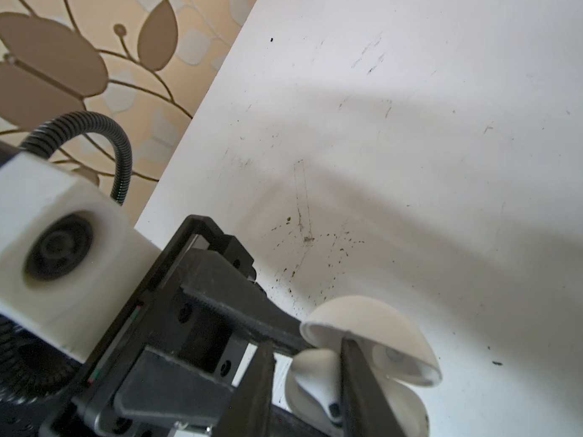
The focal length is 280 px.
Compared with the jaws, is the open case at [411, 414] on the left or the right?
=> right
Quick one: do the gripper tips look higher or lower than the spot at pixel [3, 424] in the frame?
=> higher
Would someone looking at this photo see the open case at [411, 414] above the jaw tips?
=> no
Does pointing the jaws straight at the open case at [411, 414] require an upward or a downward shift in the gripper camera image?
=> down
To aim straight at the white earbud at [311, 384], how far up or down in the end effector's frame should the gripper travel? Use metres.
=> down 0.004
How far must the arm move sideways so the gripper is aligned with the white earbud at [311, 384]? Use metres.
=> right 0.003
